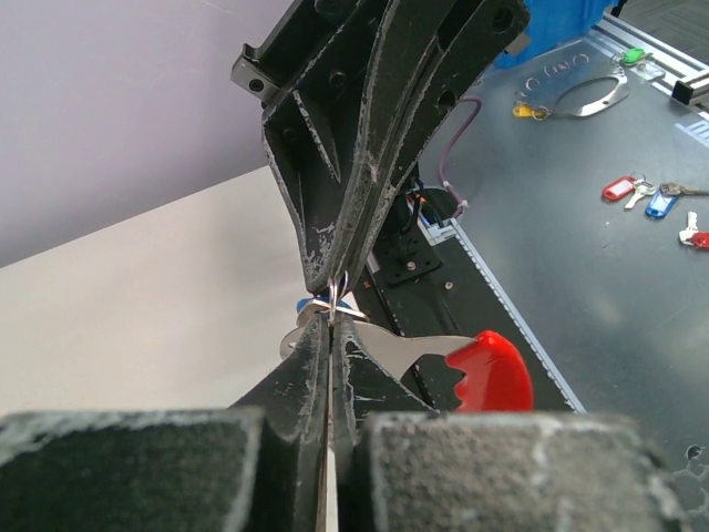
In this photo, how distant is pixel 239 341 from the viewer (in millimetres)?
593

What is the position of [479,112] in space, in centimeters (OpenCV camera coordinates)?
(20.0, -24.7, 77.4)

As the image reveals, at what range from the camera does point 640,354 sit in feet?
1.560

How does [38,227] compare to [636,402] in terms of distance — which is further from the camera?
[38,227]

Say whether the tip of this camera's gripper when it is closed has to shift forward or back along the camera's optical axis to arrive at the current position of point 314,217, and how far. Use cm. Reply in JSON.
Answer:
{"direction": "forward", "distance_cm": 2.2}

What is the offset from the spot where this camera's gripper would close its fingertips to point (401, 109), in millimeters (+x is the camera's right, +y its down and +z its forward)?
(23, -71, 11)

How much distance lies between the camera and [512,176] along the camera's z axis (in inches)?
26.26

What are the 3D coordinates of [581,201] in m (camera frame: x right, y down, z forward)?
(0.288, -0.082, 0.615)

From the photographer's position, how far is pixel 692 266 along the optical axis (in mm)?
524

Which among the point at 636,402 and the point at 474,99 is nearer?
the point at 636,402

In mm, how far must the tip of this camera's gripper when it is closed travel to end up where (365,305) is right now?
456

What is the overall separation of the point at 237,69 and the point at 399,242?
1.490ft

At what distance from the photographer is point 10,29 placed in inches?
24.43

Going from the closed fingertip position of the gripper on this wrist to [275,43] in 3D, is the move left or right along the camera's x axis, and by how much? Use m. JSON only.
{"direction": "left", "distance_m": 0.024}

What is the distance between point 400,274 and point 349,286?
1.439 feet

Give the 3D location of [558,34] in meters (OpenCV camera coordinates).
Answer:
(0.350, -0.397, 0.827)

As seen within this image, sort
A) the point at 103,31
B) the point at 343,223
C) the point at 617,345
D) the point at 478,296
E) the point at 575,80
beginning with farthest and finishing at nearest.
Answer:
the point at 575,80 → the point at 103,31 → the point at 478,296 → the point at 617,345 → the point at 343,223

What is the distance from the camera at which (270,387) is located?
0.090m

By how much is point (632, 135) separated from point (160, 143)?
0.727 meters

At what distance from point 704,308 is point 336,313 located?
0.497 metres

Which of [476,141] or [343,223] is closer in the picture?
[343,223]

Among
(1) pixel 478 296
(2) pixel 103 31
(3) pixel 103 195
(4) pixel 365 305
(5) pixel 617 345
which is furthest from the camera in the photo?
(3) pixel 103 195

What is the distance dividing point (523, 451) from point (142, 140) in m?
0.865

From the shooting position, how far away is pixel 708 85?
0.676m

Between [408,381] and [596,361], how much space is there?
0.189m

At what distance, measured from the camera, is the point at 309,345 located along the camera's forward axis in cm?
11.6

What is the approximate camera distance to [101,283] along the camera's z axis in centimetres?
71.4
